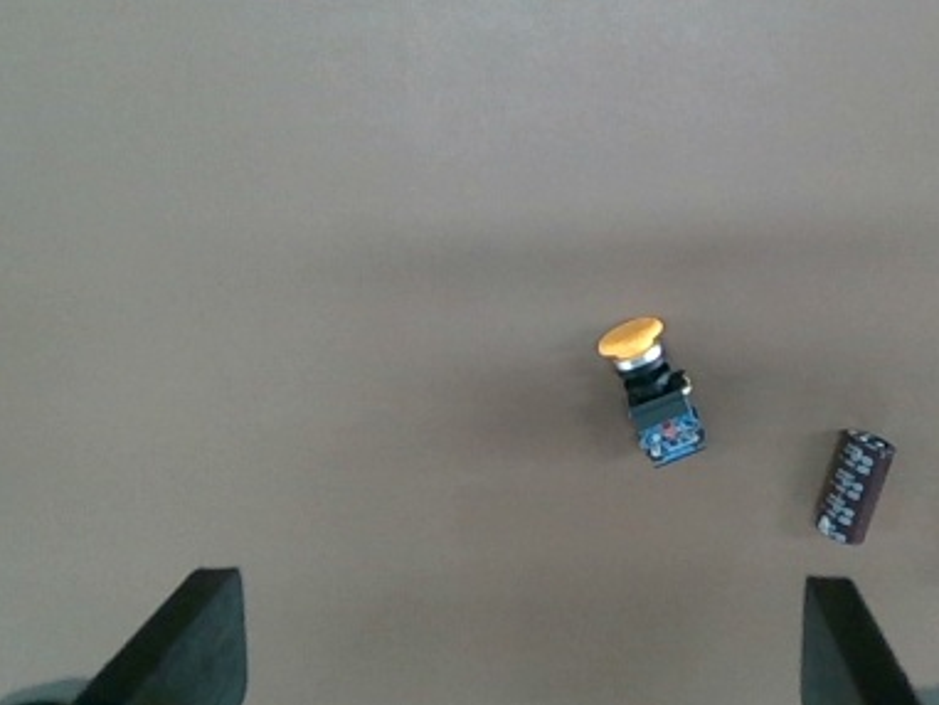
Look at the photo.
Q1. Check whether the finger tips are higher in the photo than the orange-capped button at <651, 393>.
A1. No.

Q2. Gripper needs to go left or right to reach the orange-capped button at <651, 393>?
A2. Should be right.

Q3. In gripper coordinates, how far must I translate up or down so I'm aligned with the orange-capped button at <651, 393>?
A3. You'd move 6.4 cm down.

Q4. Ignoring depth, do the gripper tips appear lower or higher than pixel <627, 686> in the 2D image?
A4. In the 2D image, the gripper tips appear higher than pixel <627, 686>.

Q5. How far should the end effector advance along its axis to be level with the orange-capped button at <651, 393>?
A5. 37.4 cm in the pointing direction.

